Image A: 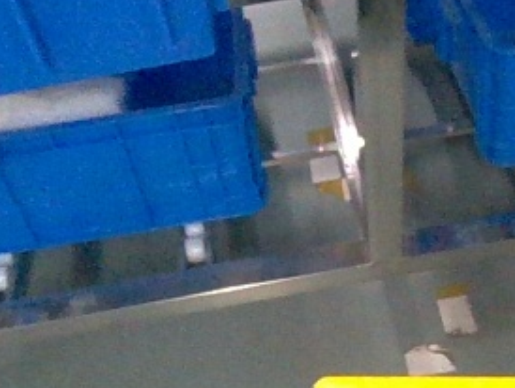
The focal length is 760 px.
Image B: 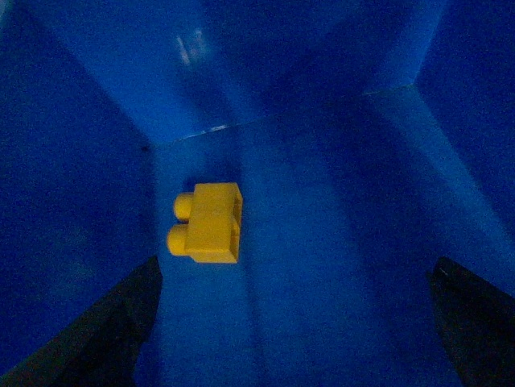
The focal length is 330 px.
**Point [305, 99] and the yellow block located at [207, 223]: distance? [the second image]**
approximately 0.17 m

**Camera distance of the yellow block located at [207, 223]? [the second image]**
approximately 0.26 m

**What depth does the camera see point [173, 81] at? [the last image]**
approximately 0.29 m

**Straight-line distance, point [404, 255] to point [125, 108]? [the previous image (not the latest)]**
approximately 0.35 m

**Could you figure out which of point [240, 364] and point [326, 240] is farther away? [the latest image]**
point [326, 240]

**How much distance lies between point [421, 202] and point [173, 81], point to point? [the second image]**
approximately 0.25 m

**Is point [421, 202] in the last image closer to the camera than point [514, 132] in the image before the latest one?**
yes

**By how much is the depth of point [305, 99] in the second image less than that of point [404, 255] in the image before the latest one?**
0.53 m

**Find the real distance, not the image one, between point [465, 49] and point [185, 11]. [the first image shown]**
approximately 0.60 m

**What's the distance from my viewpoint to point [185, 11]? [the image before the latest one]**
approximately 0.42 m

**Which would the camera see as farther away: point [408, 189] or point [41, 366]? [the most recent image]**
point [408, 189]

